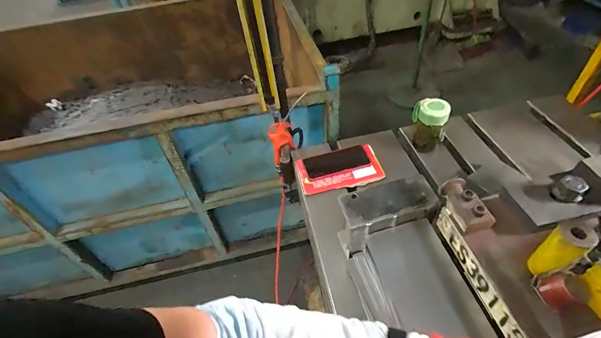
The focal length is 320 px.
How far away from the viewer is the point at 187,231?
1513 mm

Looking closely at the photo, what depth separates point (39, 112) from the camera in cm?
196.5

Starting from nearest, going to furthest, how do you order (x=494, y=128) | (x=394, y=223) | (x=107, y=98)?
(x=394, y=223), (x=494, y=128), (x=107, y=98)

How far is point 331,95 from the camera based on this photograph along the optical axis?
3.497 ft

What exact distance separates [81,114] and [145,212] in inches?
37.54

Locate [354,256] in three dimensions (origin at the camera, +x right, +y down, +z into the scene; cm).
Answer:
(10.1, 16.4, 60.1)

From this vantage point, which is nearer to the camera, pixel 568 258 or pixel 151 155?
pixel 568 258

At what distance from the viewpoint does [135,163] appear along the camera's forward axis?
1.126 metres

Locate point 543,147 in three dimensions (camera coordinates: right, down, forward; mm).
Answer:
(602, -53, 789)

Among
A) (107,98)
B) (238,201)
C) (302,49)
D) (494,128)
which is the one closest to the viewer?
(494,128)

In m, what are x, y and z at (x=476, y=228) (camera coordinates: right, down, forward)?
(0.270, 0.092, 0.491)

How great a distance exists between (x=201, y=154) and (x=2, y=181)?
2.276ft

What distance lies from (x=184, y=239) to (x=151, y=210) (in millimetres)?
297

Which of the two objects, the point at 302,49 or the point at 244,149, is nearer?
the point at 244,149

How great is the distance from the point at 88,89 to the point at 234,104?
1.570m

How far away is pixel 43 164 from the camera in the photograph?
1.095 meters

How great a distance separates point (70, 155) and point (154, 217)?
391 millimetres

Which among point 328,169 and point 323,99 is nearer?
point 328,169

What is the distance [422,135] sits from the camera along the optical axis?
2.677ft

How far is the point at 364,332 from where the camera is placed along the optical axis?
0.336 metres

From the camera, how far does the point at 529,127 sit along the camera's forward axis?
2.744ft

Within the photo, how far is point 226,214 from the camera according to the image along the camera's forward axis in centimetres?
147.4

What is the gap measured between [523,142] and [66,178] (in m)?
1.454
